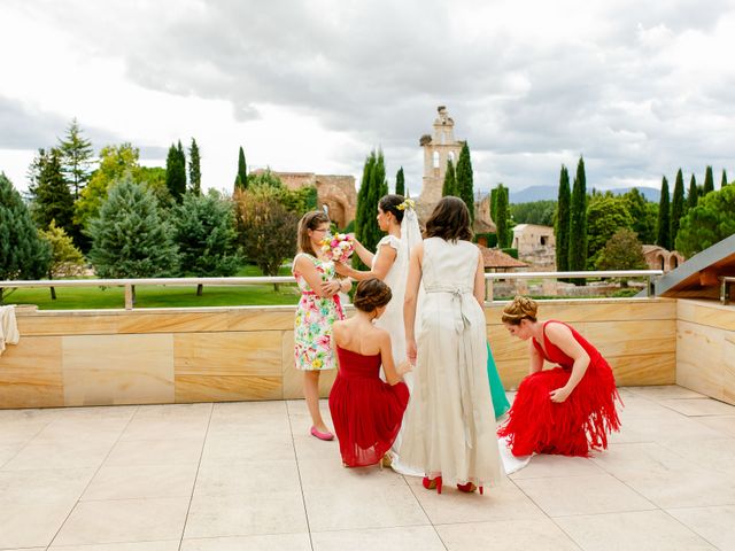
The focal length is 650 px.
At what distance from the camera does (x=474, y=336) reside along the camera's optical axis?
379 cm

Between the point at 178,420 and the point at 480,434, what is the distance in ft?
9.50

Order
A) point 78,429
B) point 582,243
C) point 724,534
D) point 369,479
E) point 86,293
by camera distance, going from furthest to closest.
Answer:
point 582,243 → point 86,293 → point 78,429 → point 369,479 → point 724,534

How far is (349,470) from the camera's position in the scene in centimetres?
429

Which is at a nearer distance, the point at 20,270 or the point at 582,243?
the point at 20,270

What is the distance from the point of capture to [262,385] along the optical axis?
6191 mm

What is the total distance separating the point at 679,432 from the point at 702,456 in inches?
23.1

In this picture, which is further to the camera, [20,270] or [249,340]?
[20,270]

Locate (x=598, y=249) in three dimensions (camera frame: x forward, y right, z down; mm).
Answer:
(55281, 19662, -2196)

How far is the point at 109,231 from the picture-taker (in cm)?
2580

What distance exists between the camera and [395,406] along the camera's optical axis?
4.23 meters

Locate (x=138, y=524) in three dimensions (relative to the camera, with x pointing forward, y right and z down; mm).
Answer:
(3430, -1208, 1311)

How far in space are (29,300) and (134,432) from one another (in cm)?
1615

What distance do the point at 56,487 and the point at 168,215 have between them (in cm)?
2800

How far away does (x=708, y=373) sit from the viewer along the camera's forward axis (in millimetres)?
6309

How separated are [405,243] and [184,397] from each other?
9.45ft

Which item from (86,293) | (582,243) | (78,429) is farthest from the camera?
(582,243)

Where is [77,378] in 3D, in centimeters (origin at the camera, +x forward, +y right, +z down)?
(598, -267, 94)

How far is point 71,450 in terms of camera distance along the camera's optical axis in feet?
15.4

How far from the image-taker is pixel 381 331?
409cm

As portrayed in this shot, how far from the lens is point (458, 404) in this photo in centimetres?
377

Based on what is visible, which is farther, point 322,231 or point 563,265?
point 563,265

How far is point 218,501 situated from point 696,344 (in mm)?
4991
